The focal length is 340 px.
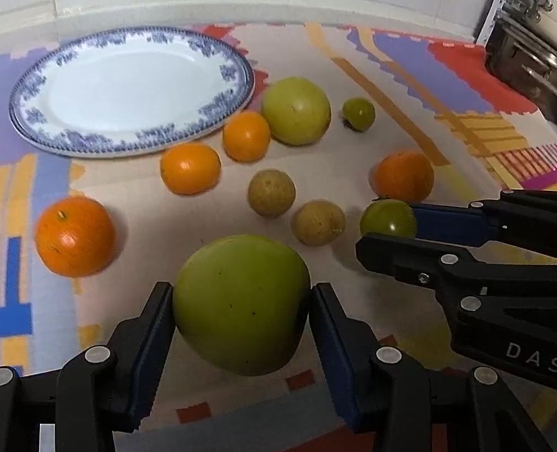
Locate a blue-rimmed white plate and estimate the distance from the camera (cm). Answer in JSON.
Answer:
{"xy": [25, 104], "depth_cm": 21.0}

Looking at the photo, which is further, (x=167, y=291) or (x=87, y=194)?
(x=87, y=194)

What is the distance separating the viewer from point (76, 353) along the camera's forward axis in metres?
0.13

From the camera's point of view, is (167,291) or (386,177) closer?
(167,291)

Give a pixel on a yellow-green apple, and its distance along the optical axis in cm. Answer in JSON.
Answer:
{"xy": [297, 112], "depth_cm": 22.0}

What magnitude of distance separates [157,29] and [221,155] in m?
0.21

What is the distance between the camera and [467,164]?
0.29 meters

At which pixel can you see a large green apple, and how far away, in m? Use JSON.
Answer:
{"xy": [241, 305], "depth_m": 0.095}

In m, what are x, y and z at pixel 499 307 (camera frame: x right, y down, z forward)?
(0.070, 0.026, 0.089)

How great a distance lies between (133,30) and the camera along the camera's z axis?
309mm

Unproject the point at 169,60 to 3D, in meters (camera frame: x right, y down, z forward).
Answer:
(-0.105, -0.163, 0.294)

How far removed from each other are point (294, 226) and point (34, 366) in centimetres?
15.4

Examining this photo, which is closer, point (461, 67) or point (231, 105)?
point (231, 105)

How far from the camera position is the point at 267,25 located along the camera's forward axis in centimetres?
37.2

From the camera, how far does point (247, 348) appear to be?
9.5 centimetres

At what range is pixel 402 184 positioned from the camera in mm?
209

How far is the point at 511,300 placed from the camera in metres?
0.09

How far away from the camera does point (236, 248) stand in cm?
10.6

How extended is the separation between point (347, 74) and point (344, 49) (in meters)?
0.07

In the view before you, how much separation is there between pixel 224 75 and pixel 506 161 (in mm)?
317
